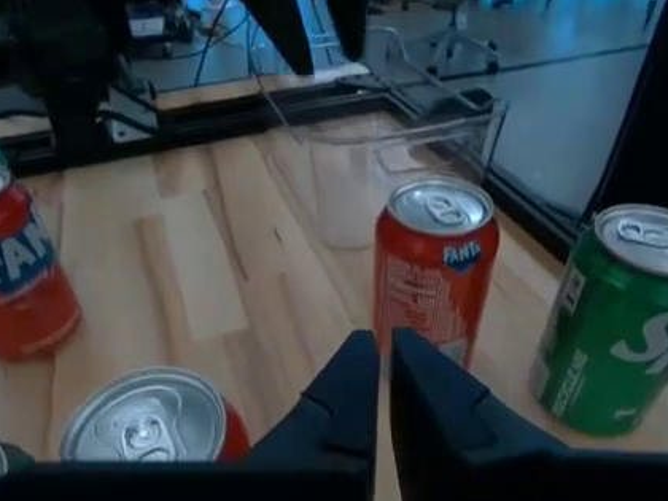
Question: distance from camera to the point at [576, 45] in cm?
Answer: Around 323 centimeters

Question: Find the depth of the point at [468, 398]. Answer in cm.
Answer: Around 7 centimeters

Question: What's the camera depth reading for the point at [349, 434] in cm?
Answer: Around 6 centimeters

Question: What's the distance to the point at [481, 72] from the camera position in cm?
Answer: Around 291 centimeters

